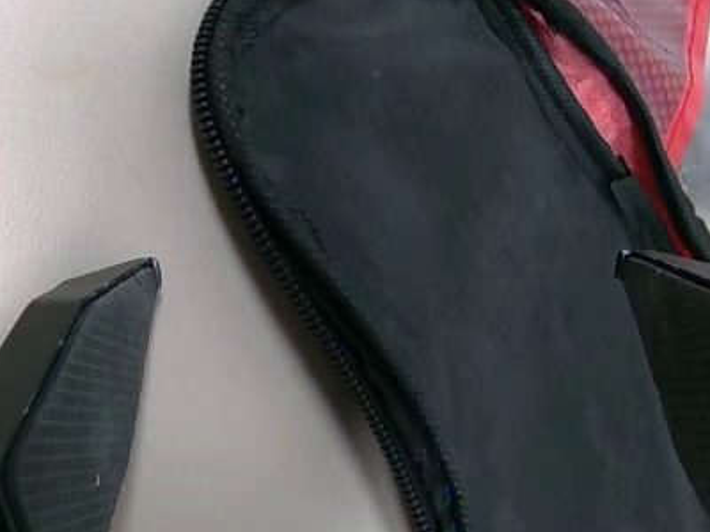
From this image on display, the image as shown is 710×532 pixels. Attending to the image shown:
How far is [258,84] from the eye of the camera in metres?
0.129

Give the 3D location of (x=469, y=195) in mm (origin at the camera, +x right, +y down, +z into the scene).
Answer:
(26, -16, 164)

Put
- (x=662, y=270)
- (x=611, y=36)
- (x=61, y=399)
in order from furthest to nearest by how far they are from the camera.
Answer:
(x=611, y=36), (x=662, y=270), (x=61, y=399)

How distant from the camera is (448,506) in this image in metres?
0.129

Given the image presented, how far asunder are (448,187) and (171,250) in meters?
0.070

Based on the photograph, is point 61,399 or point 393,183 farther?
point 393,183

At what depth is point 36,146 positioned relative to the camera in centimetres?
10.4

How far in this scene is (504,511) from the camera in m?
0.139

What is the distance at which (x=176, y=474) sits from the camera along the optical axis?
106 mm

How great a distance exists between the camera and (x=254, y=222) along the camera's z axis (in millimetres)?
118

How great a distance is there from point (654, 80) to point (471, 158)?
8.7 centimetres

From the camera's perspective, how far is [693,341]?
0.285 feet

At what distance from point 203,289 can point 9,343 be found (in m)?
0.047

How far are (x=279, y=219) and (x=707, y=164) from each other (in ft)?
0.612

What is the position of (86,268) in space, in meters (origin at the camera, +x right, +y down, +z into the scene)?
(-0.041, 0.000, 0.105)

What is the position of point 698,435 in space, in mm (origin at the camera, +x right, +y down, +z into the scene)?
(41, 20, 87)

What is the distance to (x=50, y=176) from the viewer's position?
0.105 meters

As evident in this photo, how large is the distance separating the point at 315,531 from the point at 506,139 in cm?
10.5

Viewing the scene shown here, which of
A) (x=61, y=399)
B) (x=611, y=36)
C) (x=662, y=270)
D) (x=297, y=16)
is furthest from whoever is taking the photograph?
(x=611, y=36)

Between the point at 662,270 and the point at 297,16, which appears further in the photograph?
the point at 297,16

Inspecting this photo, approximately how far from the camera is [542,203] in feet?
0.602

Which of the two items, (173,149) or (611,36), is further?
(611,36)
